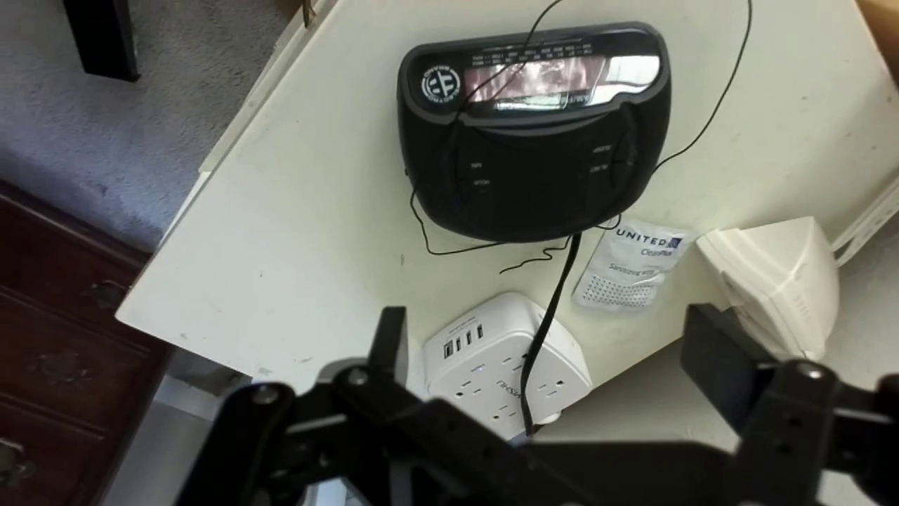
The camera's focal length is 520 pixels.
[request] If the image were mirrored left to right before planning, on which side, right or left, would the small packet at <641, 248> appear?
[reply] left
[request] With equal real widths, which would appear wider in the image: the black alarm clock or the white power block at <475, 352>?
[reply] the black alarm clock
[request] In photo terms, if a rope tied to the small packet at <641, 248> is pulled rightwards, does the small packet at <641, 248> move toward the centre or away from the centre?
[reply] away from the centre
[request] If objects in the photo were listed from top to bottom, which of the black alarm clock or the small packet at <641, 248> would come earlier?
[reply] the black alarm clock
